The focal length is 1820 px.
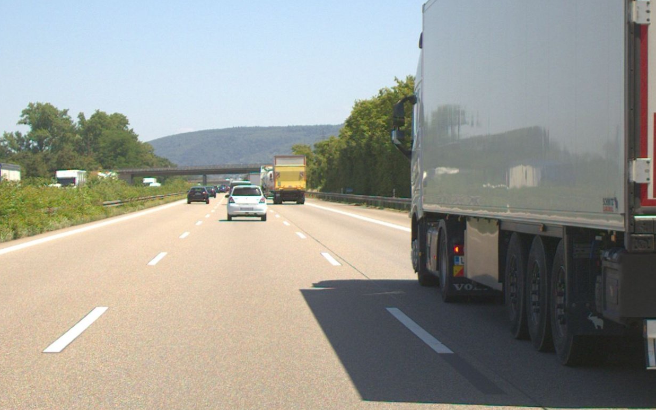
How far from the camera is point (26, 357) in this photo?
1571 centimetres

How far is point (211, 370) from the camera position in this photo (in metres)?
14.8

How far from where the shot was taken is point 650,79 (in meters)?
11.7

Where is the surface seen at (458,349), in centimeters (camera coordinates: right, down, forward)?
(120, 132, 1678)

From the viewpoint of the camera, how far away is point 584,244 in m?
15.1

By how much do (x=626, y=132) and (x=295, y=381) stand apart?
3243mm

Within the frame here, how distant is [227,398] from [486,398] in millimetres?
1834

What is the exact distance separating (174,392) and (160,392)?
99 mm

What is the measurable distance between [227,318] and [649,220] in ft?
30.2

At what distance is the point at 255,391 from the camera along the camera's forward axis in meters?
13.2

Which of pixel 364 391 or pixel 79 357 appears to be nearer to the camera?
pixel 364 391

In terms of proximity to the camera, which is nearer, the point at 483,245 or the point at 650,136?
the point at 650,136

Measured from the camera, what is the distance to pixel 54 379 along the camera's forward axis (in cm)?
1411

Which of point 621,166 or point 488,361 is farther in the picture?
point 488,361

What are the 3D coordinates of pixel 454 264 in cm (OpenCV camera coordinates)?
(171, 81, 2474)

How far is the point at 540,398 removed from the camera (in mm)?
12984

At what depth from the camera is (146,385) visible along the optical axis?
13659 mm

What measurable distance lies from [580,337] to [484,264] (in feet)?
22.0

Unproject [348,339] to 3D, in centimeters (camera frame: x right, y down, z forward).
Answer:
(19, 130, 1775)

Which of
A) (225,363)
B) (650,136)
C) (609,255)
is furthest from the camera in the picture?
(225,363)

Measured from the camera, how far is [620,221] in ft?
41.7

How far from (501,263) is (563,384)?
5.73 meters

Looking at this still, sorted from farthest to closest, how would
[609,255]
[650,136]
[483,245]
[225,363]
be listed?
[483,245], [225,363], [609,255], [650,136]
